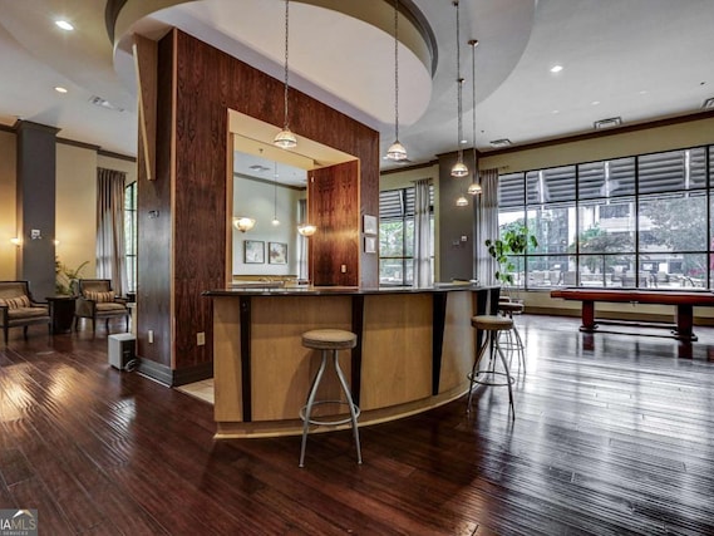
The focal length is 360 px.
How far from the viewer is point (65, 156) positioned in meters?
8.55

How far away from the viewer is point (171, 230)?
3.77 metres

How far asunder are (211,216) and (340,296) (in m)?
2.20

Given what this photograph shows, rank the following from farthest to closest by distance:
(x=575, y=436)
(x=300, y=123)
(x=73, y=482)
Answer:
1. (x=300, y=123)
2. (x=575, y=436)
3. (x=73, y=482)

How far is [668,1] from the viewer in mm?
4169

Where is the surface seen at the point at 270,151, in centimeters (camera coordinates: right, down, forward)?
(-145, -195, 608)

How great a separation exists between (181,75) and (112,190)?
714 cm

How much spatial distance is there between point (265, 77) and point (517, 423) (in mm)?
4750

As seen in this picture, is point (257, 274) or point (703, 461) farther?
point (257, 274)

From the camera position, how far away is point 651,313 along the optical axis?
789 cm

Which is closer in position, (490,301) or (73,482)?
(73,482)

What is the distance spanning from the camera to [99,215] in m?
9.17

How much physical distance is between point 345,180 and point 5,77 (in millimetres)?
5660

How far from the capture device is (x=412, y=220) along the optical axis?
11319 mm

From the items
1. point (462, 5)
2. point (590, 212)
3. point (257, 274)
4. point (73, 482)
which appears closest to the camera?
point (73, 482)

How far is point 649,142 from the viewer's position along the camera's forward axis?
26.0 feet

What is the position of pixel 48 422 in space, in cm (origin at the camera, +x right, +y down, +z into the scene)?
(-234, 117, 277)

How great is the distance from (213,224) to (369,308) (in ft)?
7.56

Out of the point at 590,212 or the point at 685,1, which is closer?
the point at 685,1

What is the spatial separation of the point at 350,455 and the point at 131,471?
128 cm

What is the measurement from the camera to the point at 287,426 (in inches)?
104

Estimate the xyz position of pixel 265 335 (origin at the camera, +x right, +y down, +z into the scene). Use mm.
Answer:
(-650, 480, 2582)

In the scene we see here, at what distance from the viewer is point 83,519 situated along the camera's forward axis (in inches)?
66.8
